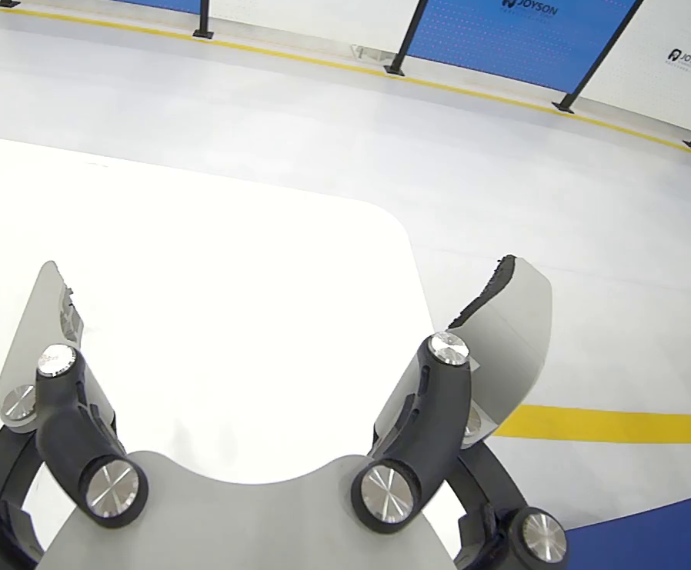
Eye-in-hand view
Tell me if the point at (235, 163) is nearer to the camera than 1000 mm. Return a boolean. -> False
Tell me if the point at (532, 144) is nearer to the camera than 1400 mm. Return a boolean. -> False
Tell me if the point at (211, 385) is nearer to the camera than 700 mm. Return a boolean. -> True
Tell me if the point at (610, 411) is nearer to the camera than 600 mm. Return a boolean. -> False
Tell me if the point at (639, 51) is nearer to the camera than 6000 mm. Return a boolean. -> True
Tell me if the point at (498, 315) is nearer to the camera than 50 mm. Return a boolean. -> False
